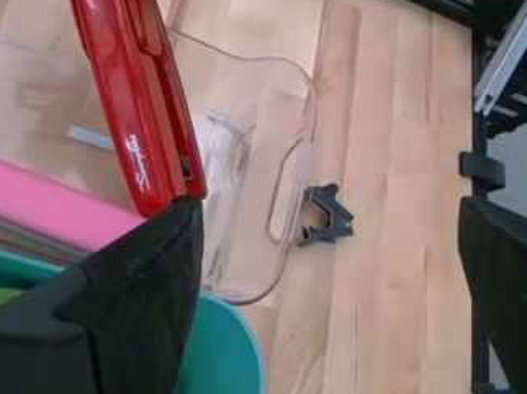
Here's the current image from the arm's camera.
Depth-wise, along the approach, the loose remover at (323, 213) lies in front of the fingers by 12.1 inches.
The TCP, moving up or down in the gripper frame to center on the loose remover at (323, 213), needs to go 6.5 inches down.
